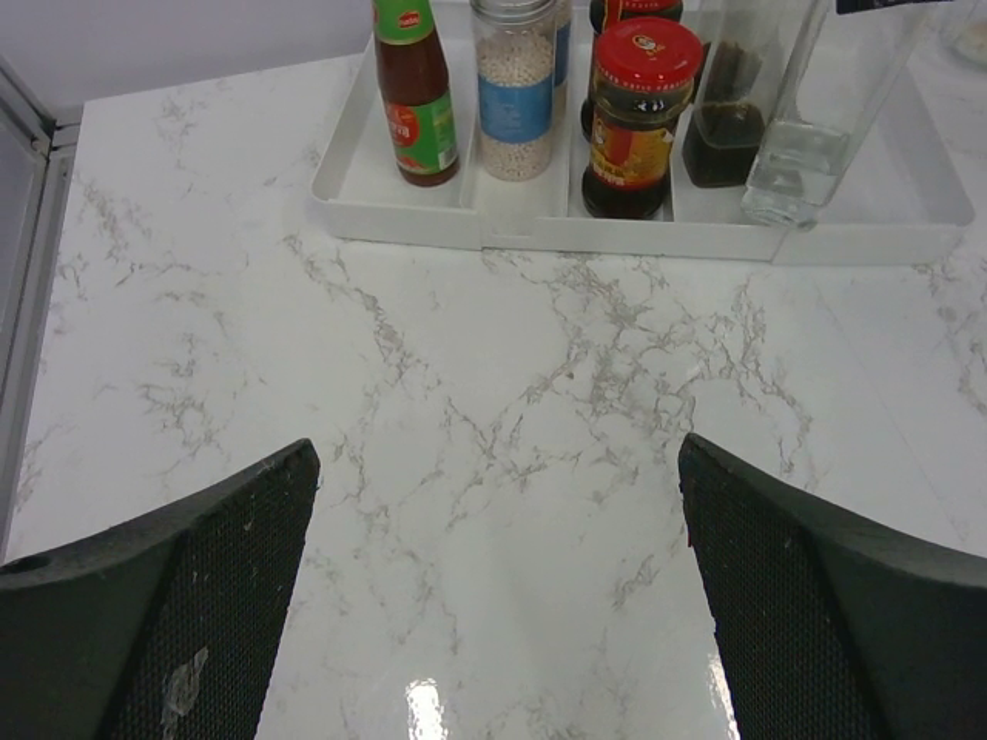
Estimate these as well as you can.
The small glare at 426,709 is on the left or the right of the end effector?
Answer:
left
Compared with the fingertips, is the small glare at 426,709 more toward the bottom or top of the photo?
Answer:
bottom
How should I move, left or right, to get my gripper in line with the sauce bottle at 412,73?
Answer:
left
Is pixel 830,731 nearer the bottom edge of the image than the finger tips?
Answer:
yes
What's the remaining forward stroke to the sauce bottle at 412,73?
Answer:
approx. 34.9 centimetres
